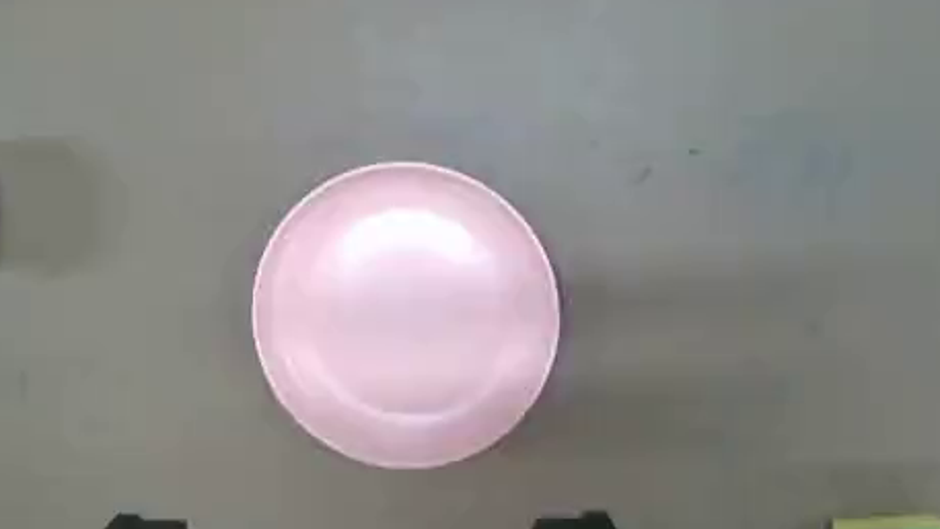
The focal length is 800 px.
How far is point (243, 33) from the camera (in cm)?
52.3
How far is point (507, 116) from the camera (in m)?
0.510
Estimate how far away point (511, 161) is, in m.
0.513
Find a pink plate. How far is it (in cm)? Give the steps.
Pixel: (406, 303)
Edges: (254, 314), (558, 314)
Apparent size = 558 − 254 = 304 px
Real size ≈ 19.9 cm
Distance = focal length × real size / apparent size = 800 × 19.9 / 304 = 52.4 cm
